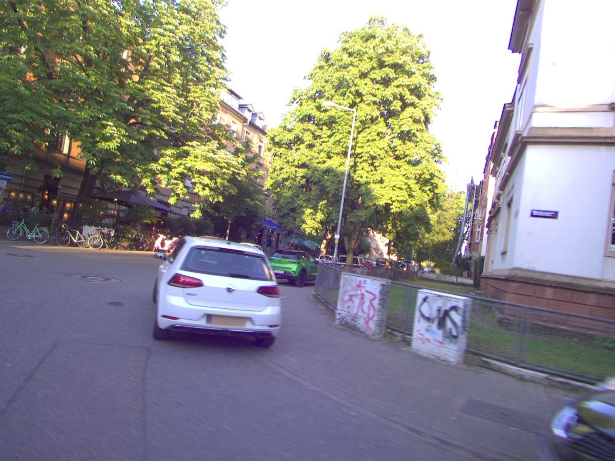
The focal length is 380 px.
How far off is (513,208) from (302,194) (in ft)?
44.1

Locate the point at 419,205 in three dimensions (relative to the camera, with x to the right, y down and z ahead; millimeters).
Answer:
(5895, -1248, 20240)

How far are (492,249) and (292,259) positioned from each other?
13.1 m

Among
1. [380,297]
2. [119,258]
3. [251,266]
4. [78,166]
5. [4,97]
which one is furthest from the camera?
[78,166]

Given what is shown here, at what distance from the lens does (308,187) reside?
24115mm

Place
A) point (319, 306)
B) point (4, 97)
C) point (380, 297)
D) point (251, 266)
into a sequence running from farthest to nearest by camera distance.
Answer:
point (4, 97) > point (319, 306) > point (380, 297) > point (251, 266)

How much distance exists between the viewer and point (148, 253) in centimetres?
2306

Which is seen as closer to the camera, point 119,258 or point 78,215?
point 119,258

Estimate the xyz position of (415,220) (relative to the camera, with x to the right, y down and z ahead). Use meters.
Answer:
(5.67, -0.50, 20.23)

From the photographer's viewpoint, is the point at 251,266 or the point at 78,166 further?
the point at 78,166

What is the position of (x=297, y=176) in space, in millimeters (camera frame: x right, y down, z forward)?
(-588, -2858, 21138)

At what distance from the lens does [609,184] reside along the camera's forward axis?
9.42m

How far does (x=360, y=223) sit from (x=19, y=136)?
16104 mm

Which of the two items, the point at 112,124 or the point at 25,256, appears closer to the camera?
the point at 25,256

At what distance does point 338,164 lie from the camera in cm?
1976

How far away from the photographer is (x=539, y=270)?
979 cm

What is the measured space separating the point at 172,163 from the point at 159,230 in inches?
284

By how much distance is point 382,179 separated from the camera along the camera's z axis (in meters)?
19.2

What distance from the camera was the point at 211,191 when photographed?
830 inches

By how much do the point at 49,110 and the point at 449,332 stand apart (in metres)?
14.9

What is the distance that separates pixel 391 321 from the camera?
844 cm

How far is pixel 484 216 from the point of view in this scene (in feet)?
154

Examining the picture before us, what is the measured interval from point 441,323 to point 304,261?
34.3ft
